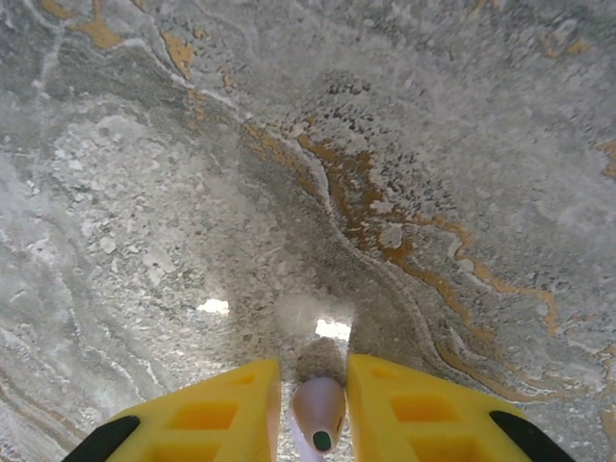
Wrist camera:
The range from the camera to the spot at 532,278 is 8.0 centimetres.
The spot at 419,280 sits 8.3 centimetres from the camera.
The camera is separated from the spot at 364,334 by 8.9 centimetres.
